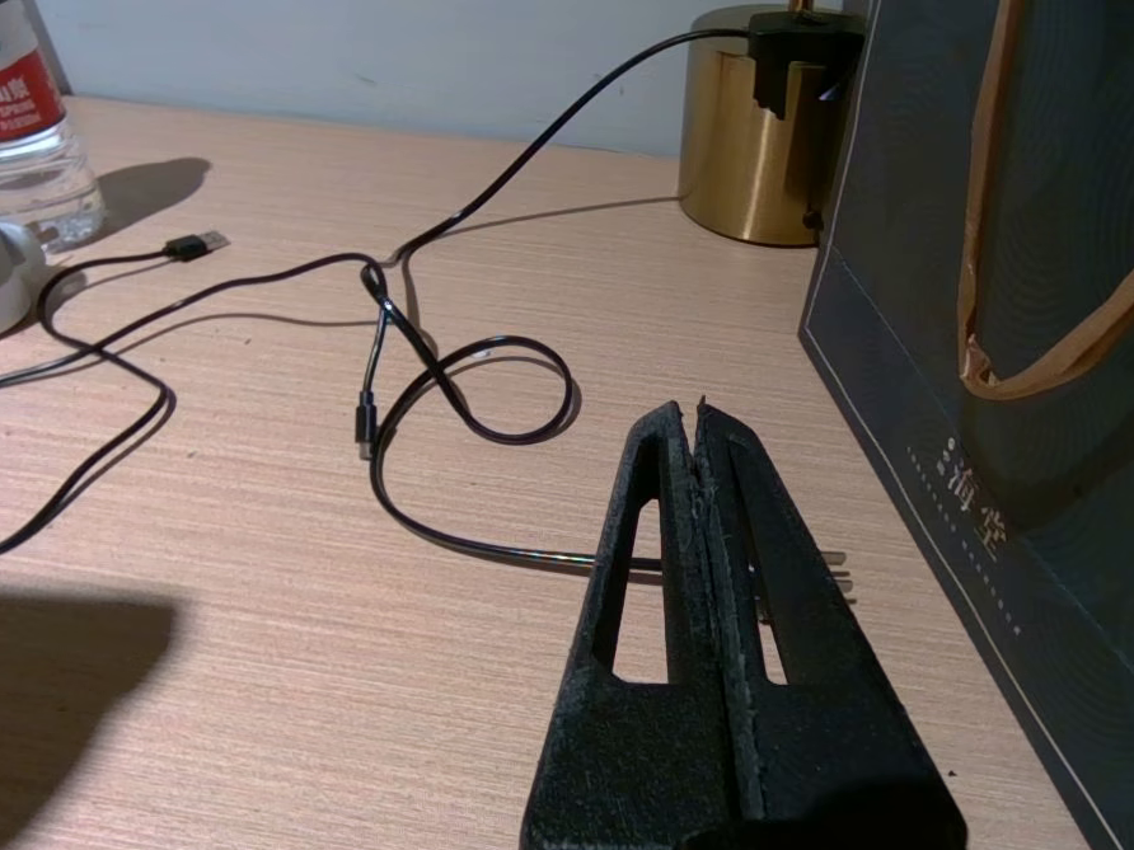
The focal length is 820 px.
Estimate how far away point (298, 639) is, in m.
0.276
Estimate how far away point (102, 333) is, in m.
0.399
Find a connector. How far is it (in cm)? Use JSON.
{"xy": [186, 249], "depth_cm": 44.8}
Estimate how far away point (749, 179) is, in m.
0.470
